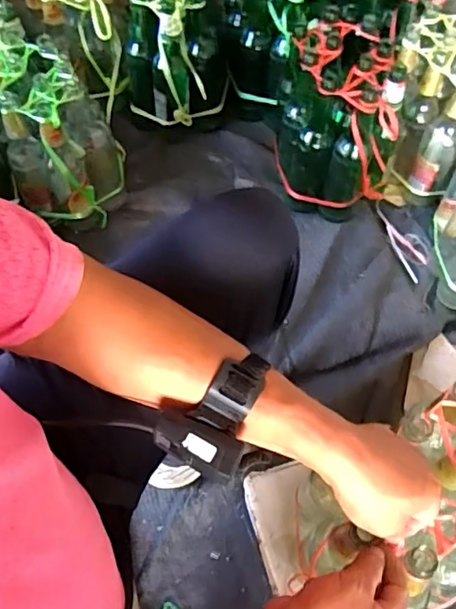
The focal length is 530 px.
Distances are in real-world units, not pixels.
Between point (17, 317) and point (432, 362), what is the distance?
807 mm

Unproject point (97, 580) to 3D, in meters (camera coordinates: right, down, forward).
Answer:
(-0.088, 0.185, 0.331)

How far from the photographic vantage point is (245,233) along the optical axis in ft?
1.569

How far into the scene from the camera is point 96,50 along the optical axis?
3.829ft

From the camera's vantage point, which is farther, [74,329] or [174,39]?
[174,39]

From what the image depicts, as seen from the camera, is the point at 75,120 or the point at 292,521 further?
the point at 75,120

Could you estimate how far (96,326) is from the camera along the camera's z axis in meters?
0.401

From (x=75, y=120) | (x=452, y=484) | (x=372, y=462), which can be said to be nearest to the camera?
(x=372, y=462)

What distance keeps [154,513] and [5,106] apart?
71.7 cm

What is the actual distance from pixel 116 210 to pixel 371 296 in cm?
53.7

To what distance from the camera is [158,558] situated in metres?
0.807

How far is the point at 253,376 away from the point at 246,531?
0.525 metres

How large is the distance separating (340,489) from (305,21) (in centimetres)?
89.8

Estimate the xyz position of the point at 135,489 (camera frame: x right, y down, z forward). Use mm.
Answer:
(-88, 177, 483)

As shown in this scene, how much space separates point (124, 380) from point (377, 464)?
0.678 feet

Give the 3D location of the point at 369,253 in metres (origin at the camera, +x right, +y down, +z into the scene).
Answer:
(0.275, -0.093, 1.080)

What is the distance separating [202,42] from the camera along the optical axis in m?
1.113

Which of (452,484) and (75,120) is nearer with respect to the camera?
(452,484)

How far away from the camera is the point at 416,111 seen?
41.09 inches

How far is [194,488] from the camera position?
0.849 meters

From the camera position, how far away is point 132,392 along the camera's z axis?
41.5cm

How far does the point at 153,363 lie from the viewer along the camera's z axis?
1.329 ft

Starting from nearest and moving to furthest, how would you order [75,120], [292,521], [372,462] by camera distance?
[372,462] < [292,521] < [75,120]
